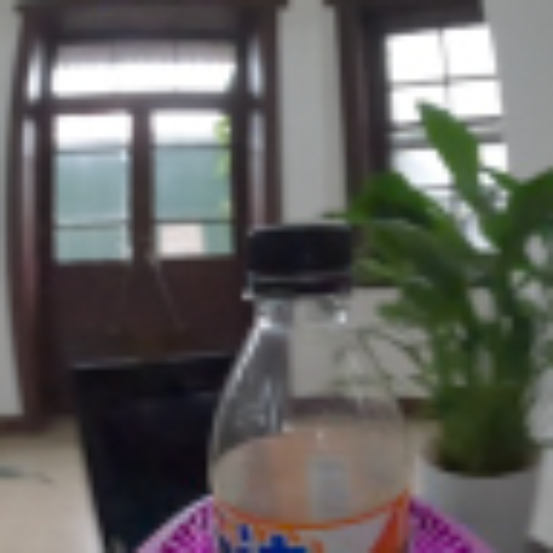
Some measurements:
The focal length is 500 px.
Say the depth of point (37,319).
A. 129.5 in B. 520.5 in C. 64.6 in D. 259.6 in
A
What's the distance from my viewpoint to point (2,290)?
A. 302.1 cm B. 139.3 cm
A
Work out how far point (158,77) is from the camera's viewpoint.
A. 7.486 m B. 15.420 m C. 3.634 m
C
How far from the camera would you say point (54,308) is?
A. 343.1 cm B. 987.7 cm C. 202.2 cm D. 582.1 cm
A
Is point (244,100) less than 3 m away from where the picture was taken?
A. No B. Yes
A
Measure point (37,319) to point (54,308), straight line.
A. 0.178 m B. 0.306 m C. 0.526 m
A
